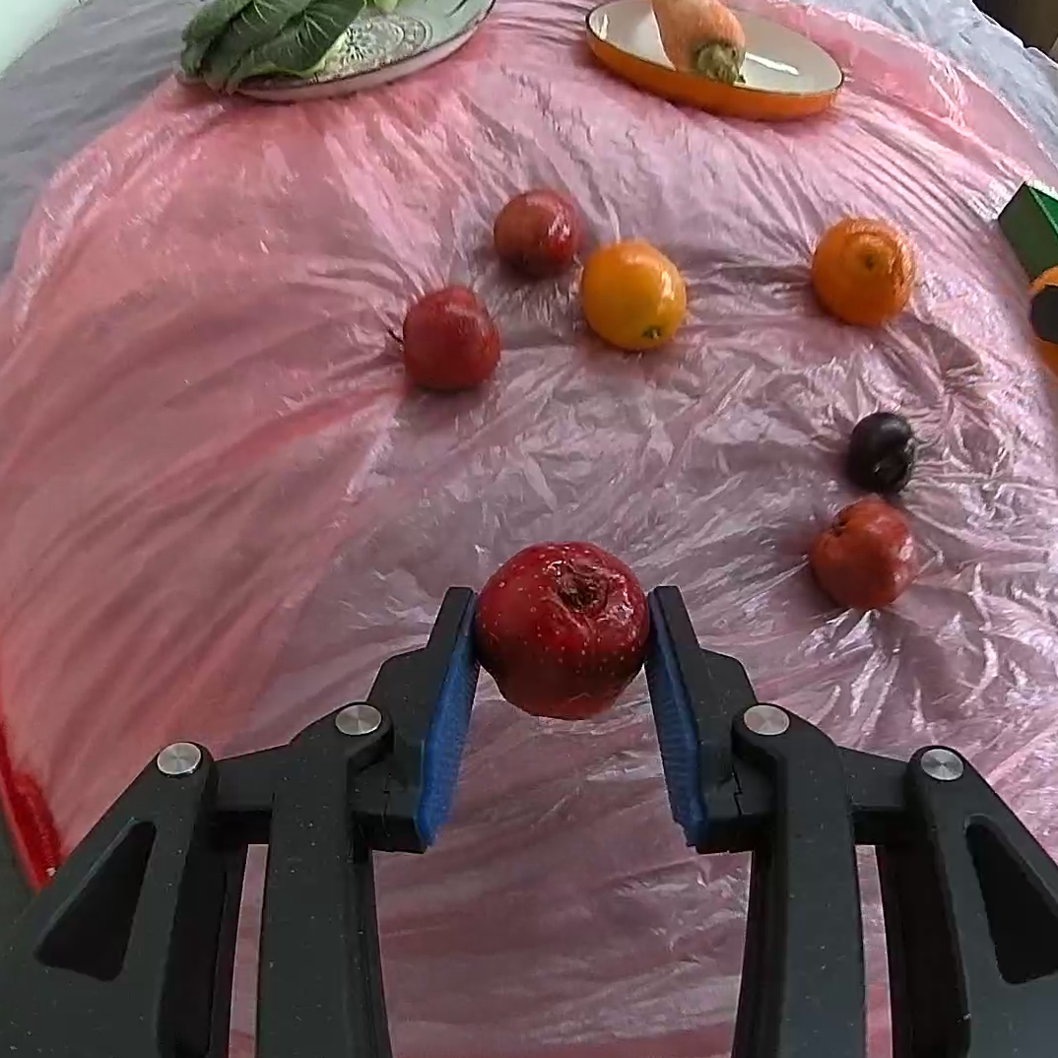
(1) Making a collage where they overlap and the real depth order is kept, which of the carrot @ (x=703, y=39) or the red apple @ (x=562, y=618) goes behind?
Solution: the carrot
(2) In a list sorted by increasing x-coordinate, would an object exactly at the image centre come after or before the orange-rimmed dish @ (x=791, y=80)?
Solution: before
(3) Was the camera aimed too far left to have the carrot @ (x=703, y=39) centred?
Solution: yes
